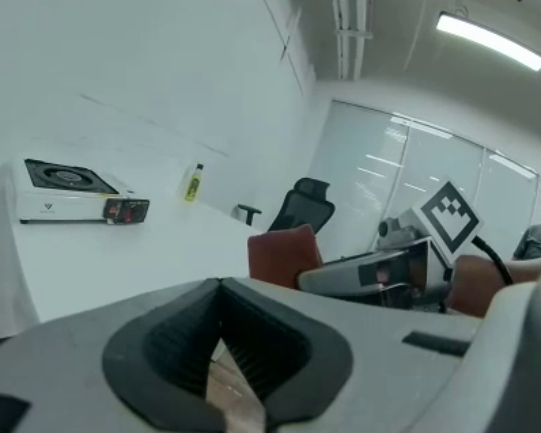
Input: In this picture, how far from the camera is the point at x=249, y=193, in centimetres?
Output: Close to 192.1 centimetres.
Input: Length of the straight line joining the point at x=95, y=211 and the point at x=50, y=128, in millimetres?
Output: About 330 millimetres.
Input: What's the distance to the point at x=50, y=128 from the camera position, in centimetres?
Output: Roughly 34.0 centimetres from the viewpoint.
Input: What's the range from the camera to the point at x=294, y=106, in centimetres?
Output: 216.8 centimetres.
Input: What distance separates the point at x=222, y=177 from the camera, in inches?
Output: Somewhere near 53.9 inches.
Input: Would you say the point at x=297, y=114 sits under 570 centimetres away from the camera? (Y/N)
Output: Y
